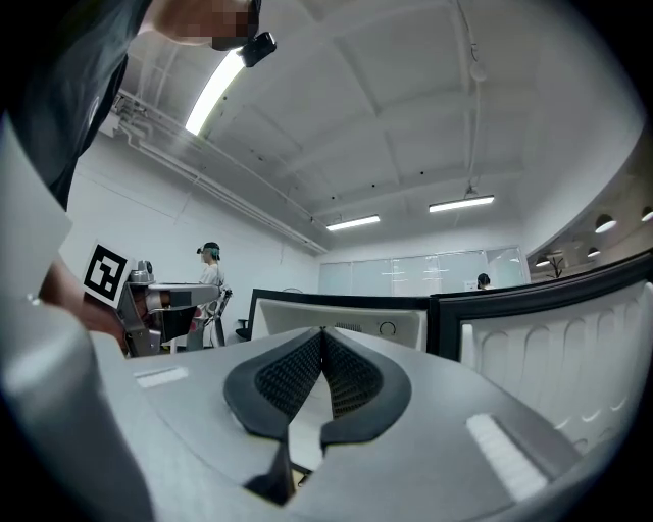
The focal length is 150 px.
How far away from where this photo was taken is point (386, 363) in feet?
0.209

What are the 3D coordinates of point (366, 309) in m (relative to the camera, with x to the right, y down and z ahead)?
(0.071, 0.090, 0.259)

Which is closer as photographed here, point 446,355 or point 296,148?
point 446,355

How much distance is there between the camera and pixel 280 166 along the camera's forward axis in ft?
10.154

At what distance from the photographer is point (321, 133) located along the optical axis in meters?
2.322

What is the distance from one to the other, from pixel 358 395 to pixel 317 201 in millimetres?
4550

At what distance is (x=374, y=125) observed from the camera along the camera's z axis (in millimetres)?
2089

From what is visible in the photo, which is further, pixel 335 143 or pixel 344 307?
pixel 335 143

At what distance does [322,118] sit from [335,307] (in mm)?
3013

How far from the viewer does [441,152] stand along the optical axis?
2.257 m

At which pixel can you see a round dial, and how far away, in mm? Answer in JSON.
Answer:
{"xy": [388, 329], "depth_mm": 240}

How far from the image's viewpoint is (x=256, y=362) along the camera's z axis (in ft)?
0.202

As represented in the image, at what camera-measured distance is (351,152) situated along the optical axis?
8.775ft

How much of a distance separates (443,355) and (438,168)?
3.979m

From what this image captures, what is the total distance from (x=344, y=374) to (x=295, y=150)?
137.84 inches

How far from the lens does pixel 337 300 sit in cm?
28.5

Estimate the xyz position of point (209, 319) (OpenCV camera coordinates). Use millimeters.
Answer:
(-1353, 712, 1468)

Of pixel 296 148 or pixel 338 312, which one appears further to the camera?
pixel 296 148
